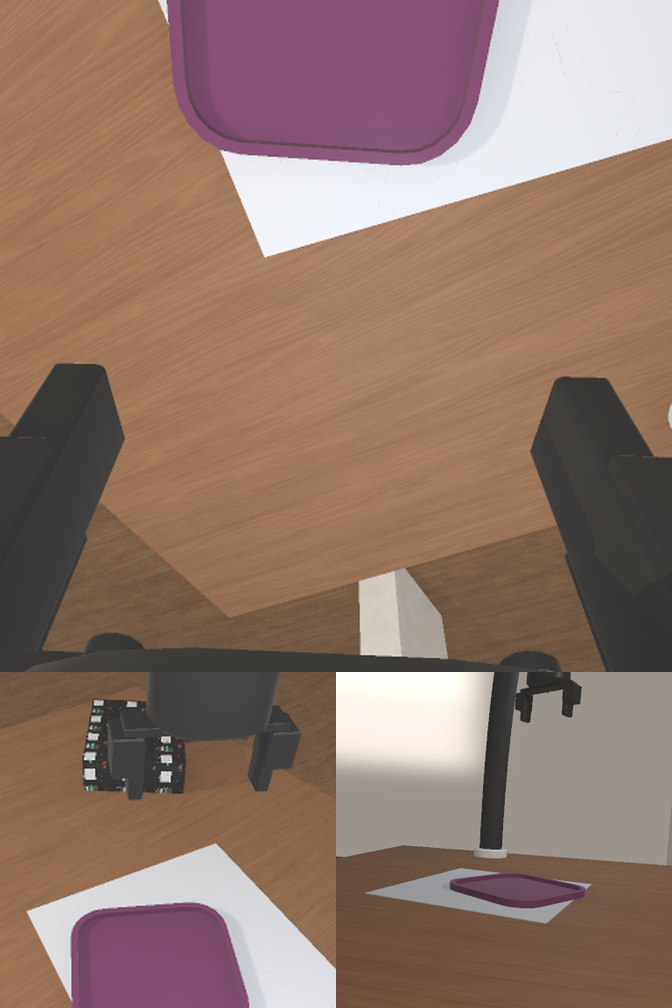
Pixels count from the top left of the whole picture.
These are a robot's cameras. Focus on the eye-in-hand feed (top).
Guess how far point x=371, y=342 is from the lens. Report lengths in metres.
0.443 m from the camera.
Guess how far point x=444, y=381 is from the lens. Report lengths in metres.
0.463 m from the camera.
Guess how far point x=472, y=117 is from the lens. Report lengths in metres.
0.337 m from the camera.
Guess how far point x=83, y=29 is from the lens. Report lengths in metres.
0.322 m from the camera.
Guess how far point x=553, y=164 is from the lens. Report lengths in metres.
0.363 m from the camera.
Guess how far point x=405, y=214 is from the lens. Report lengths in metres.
0.382 m from the camera.
